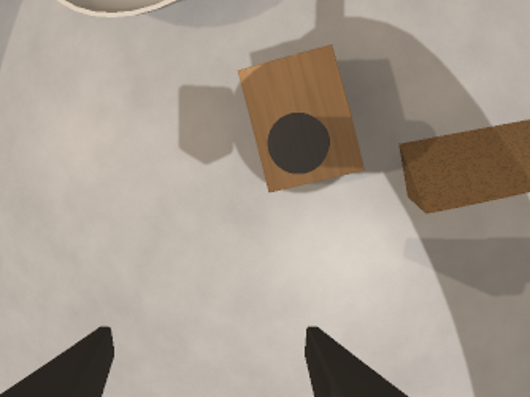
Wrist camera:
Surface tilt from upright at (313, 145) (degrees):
90
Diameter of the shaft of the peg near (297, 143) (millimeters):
26
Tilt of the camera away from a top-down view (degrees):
13
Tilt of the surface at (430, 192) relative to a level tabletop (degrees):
60
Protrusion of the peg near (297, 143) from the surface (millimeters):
43
